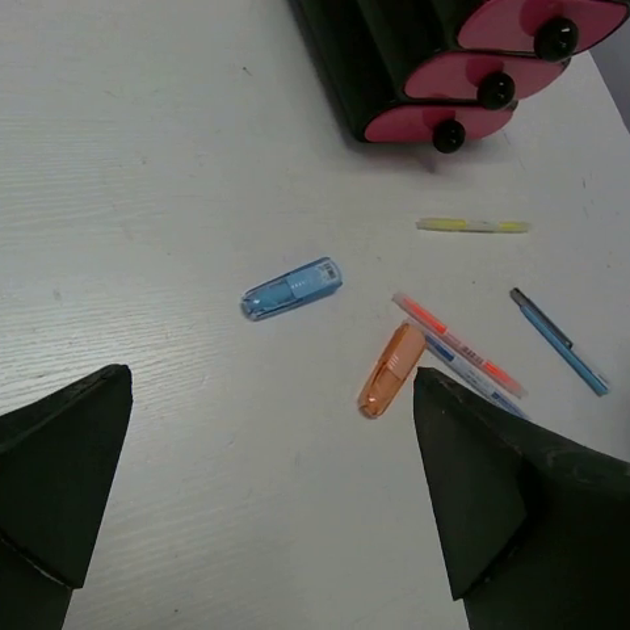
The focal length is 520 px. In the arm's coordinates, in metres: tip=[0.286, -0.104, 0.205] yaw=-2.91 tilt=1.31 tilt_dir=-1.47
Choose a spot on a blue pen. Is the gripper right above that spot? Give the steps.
Blue pen: at (550, 335)
Spot straight below the gripper: (138, 458)
Gap right in the image ≈ 0.380 m
Gap up in the image ≈ 0.138 m
Image right, in the arm's axes = (cos(yaw), sin(yaw)) = (cos(-2.91), sin(-2.91)) = (-0.973, -0.230)
Image up, in the arm's axes = (-sin(yaw), cos(yaw)) = (0.230, -0.973)
Move = gap right × image right + gap up × image up = 0.380 × (-0.973, -0.230) + 0.138 × (0.230, -0.973) = (-0.338, -0.222) m
New position = tip + move = (0.286, -0.104) + (-0.338, -0.222) = (-0.052, -0.326) m
Distance to move = √((-0.338)² + (-0.222)²) = 0.404 m
Lined up (within 0.02 m)? 0.404 ≥ 0.02, so no
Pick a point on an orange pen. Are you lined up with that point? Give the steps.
Orange pen: at (400, 355)
Spot straight below the gripper: (138, 458)
Gap right in the image ≈ 0.191 m
Gap up in the image ≈ 0.090 m
Image right, in the arm's axes = (cos(yaw), sin(yaw)) = (cos(-2.91), sin(-2.91)) = (-0.973, -0.230)
Image up, in the arm's axes = (-sin(yaw), cos(yaw)) = (0.230, -0.973)
Move = gap right × image right + gap up × image up = 0.191 × (-0.973, -0.230) + 0.090 × (0.230, -0.973) = (-0.165, -0.132) m
New position = tip + move = (0.286, -0.104) + (-0.165, -0.132) = (0.121, -0.236) m
Distance to move = √((-0.165)² + (-0.132)²) = 0.211 m
Lined up (within 0.02 m)? 0.211 ≥ 0.02, so no
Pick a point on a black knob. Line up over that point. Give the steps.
Black knob: at (555, 40)
Spot straight below the gripper: (138, 458)
Gap right in the image ≈ 0.240 m
Gap up in the image ≈ 0.299 m
Image right, in the arm's axes = (cos(yaw), sin(yaw)) = (cos(-2.91), sin(-2.91)) = (-0.973, -0.230)
Image up, in the arm's axes = (-sin(yaw), cos(yaw)) = (0.230, -0.973)
Move = gap right × image right + gap up × image up = 0.240 × (-0.973, -0.230) + 0.299 × (0.230, -0.973) = (-0.165, -0.346) m
New position = tip + move = (0.286, -0.104) + (-0.165, -0.346) = (0.121, -0.450) m
Distance to move = √((-0.165)² + (-0.346)²) = 0.383 m
Lined up before moving (within 0.02 m)? 0.383 ≥ 0.02, so no
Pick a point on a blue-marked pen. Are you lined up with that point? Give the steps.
Blue-marked pen: at (314, 281)
Spot straight below the gripper: (138, 458)
Gap right in the image ≈ 0.112 m
Gap up in the image ≈ 0.136 m
Image right, in the arm's axes = (cos(yaw), sin(yaw)) = (cos(-2.91), sin(-2.91)) = (-0.973, -0.230)
Image up, in the arm's axes = (-sin(yaw), cos(yaw)) = (0.230, -0.973)
Move = gap right × image right + gap up × image up = 0.112 × (-0.973, -0.230) + 0.136 × (0.230, -0.973) = (-0.078, -0.158) m
New position = tip + move = (0.286, -0.104) + (-0.078, -0.158) = (0.208, -0.262) m
Distance to move = √((-0.078)² + (-0.158)²) = 0.176 m
Lined up (within 0.02 m)? 0.176 ≥ 0.02, so no
